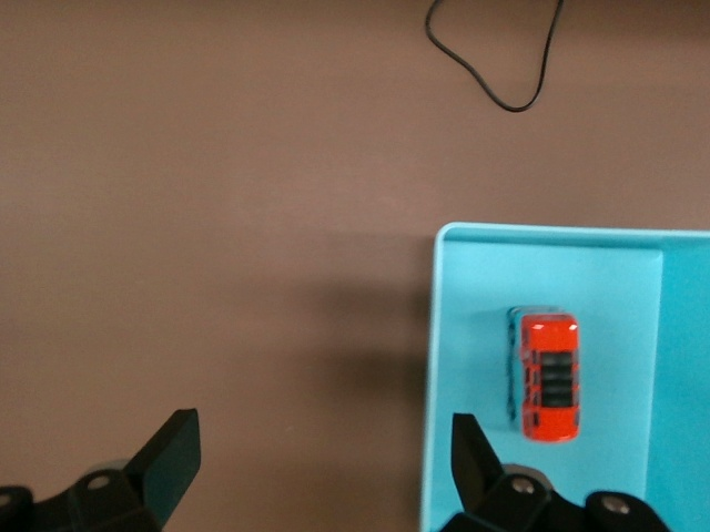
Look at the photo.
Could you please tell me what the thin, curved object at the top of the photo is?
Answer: A black cable or cord.
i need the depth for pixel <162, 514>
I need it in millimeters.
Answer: About 121mm.
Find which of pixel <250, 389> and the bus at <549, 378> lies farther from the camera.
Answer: Pixel <250, 389>.
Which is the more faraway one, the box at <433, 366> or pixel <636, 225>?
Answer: Pixel <636, 225>.
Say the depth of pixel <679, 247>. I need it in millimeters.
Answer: About 376mm.
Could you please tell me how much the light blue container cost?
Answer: Sorry, I can't tell its price from the photo.
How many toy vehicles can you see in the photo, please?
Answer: There is one toy vehicle.
